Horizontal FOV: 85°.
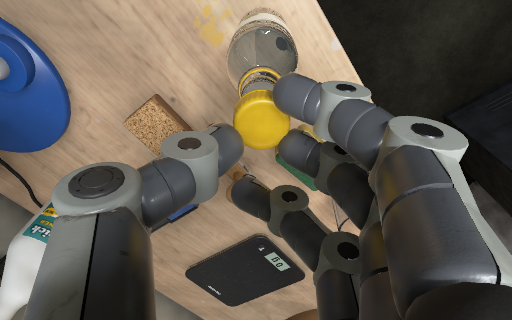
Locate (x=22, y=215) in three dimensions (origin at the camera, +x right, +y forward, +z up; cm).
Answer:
(-44.0, 53.2, -10.5)

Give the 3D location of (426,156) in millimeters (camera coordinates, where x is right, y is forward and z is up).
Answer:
(46, 76, 1)

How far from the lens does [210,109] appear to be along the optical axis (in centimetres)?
41.5

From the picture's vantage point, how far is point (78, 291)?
0.066 metres

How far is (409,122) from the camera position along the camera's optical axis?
9.3 centimetres

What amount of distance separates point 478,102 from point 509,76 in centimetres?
17.5

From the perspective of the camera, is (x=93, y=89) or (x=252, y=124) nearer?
(x=252, y=124)

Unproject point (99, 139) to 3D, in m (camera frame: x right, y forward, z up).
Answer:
(-0.248, 0.448, 0.033)

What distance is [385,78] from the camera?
1263mm

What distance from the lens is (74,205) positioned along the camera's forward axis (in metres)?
0.090

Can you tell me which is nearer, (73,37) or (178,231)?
(73,37)

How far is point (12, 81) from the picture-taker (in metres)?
0.360

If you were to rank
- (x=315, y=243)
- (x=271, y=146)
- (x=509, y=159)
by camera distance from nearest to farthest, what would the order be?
(x=315, y=243)
(x=271, y=146)
(x=509, y=159)

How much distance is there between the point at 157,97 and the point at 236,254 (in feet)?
1.130

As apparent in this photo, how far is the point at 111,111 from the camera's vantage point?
1.379ft

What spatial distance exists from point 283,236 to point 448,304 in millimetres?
104

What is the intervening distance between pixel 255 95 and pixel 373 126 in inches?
2.63

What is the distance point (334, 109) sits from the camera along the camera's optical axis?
11.4 centimetres

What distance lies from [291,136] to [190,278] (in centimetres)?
56.9

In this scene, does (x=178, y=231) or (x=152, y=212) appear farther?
(x=178, y=231)

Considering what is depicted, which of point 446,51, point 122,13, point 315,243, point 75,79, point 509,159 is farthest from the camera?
point 446,51

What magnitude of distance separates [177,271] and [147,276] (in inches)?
24.27

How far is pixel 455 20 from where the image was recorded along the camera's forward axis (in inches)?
44.40
